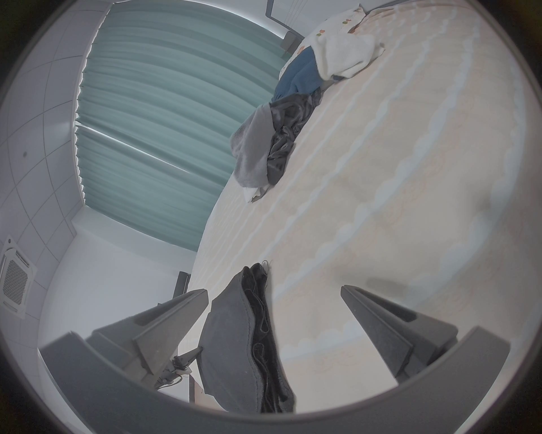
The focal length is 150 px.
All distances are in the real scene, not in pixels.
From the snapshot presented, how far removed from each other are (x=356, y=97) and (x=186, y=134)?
5.467 ft

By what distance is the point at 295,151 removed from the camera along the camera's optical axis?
29.5cm

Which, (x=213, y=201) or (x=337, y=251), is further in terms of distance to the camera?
(x=213, y=201)

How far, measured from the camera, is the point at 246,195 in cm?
37.6

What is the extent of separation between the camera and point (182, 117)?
3.838 ft

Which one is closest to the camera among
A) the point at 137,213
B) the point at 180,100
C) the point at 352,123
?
the point at 352,123

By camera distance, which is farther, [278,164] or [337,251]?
[278,164]

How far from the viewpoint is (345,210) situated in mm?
140

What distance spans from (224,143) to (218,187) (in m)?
0.572

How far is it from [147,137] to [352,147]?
199.3 centimetres

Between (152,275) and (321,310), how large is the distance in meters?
3.202

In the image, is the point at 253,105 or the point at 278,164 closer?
the point at 278,164

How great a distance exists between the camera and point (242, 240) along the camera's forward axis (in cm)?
36.9

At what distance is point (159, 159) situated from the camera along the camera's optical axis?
4.624 feet

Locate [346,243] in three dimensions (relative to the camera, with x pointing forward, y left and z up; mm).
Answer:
(126, -70, -24)

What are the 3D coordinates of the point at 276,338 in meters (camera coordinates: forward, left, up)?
(0.145, -0.007, -0.144)

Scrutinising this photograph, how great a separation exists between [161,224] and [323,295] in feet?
8.962

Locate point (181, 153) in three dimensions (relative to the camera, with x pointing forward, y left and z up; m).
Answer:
(1.427, 1.020, 0.722)

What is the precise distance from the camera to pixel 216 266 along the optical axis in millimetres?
516

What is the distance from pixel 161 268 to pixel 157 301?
1.938 feet

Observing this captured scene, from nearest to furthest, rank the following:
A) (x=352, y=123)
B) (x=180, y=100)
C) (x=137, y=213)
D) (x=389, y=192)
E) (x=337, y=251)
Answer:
(x=389, y=192) → (x=337, y=251) → (x=352, y=123) → (x=180, y=100) → (x=137, y=213)

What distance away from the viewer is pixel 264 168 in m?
0.300

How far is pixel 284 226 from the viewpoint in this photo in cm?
22.9
